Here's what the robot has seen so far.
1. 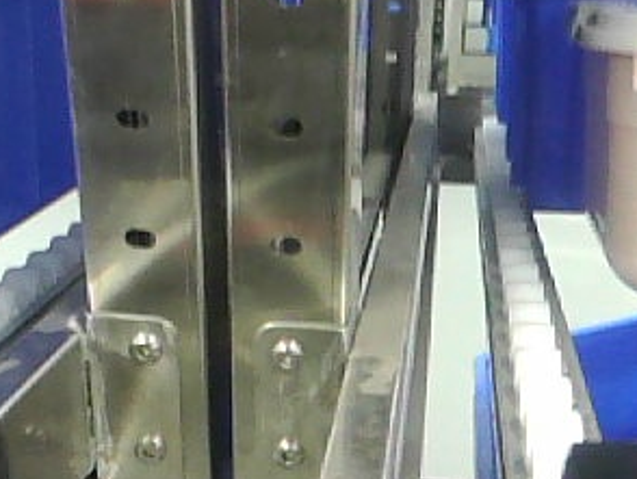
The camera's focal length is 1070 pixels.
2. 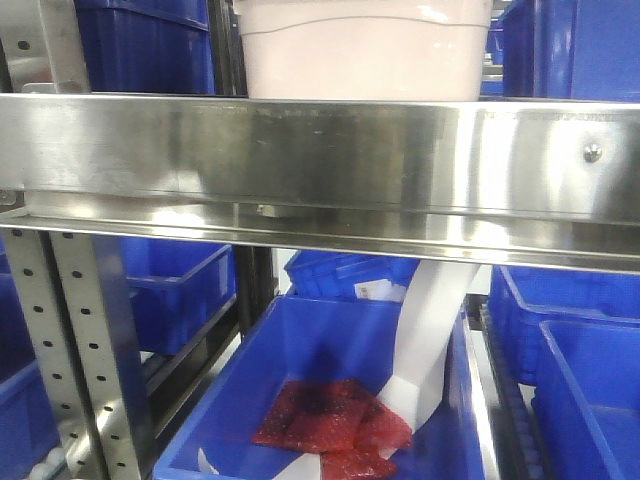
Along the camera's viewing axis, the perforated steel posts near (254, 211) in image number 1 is 40.0 centimeters out.
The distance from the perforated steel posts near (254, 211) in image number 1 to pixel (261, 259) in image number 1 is 2.1 centimeters.
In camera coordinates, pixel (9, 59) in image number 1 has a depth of 59.6 centimeters.
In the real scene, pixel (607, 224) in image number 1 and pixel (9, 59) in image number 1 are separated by 34.4 centimeters, point to point.
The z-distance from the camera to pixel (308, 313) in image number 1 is 41.5 centimeters.
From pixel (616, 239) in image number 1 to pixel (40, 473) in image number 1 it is 33.4 centimeters.
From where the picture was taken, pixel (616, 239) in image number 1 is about 58.5 centimeters away.
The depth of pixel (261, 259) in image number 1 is 41.0 centimeters.
